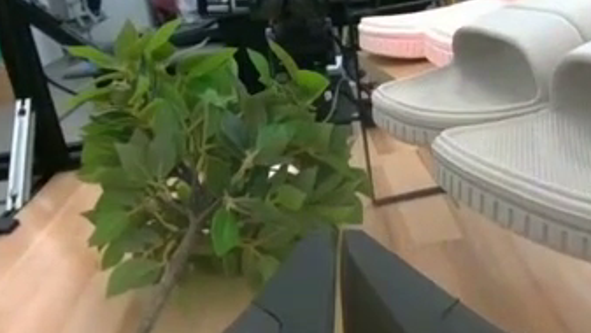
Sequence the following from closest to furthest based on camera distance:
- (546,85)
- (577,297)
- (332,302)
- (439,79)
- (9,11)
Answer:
(332,302), (546,85), (439,79), (577,297), (9,11)

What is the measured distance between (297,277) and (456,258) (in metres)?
0.385

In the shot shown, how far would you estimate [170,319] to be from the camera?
42.5 cm

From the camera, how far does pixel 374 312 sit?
0.080 m

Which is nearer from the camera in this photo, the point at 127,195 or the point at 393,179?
the point at 127,195

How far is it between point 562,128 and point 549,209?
0.063m

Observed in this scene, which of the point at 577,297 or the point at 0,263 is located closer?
the point at 577,297

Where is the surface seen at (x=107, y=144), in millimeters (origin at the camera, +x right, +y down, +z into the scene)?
(-135, -16, 406)

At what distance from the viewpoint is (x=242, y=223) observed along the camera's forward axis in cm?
36.8

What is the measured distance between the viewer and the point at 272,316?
0.070m

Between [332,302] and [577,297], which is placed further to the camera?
[577,297]

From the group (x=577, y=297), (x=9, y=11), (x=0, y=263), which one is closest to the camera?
(x=577, y=297)

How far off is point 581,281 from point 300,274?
36.9 cm

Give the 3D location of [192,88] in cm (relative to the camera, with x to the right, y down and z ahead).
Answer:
(-7.6, -5.7, 41.2)

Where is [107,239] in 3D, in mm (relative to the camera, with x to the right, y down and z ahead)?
(-138, 53, 416)

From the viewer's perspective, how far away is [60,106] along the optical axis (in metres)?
0.783

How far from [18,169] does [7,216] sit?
67mm

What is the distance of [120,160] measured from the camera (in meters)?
0.391

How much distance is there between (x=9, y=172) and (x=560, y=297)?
0.700 meters

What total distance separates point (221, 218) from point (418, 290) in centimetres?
27.6

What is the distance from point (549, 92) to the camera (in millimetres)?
227

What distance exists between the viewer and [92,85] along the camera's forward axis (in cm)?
40.8

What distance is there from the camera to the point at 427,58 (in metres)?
0.431
